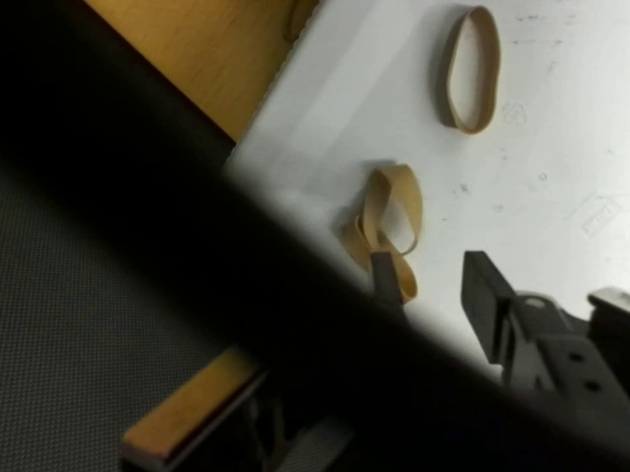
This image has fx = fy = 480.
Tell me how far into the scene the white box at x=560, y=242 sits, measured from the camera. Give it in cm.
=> About 23.8 centimetres.
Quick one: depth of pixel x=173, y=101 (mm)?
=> About 448 millimetres from the camera.
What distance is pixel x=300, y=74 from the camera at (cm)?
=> Approximately 24.1 centimetres.
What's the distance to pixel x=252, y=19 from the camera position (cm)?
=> 39.9 centimetres from the camera.
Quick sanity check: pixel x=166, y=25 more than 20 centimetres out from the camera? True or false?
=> True
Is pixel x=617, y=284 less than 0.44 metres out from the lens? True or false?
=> True
